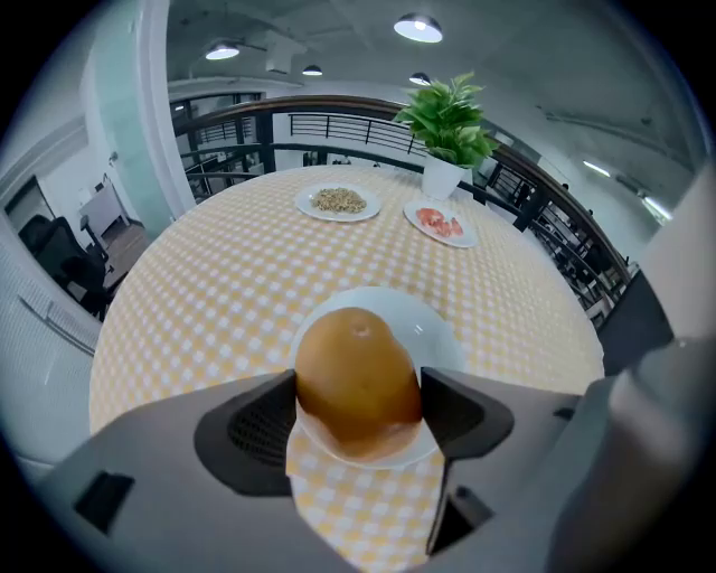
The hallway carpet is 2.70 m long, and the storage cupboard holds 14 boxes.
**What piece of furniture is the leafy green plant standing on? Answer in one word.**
Table

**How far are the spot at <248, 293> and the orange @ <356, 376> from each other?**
Measured in 3D, the distance from the spot at <248, 293> to the orange @ <356, 376> is 150 millimeters.

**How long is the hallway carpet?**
The hallway carpet is 2.70 m long.

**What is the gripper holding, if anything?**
A round orange-brown object

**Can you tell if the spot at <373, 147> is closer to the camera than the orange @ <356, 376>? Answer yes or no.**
no

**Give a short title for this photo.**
Gripper at a checkered table

